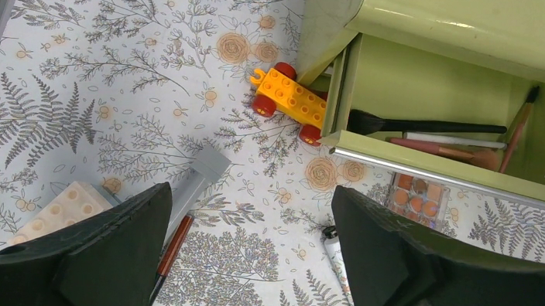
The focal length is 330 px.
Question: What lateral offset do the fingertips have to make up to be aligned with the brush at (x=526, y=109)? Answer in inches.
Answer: Roughly 11.4 inches right.

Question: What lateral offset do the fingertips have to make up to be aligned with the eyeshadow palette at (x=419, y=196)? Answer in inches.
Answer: Roughly 7.9 inches right.

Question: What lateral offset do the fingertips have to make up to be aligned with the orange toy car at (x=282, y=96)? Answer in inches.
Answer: Roughly 1.2 inches right.

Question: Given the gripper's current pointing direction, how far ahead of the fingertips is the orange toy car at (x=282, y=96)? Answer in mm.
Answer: Looks like 202 millimetres.

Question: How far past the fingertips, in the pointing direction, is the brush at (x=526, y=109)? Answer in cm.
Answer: 18.0 centimetres in the pointing direction.

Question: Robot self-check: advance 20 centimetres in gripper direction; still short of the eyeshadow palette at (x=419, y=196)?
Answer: Nope.

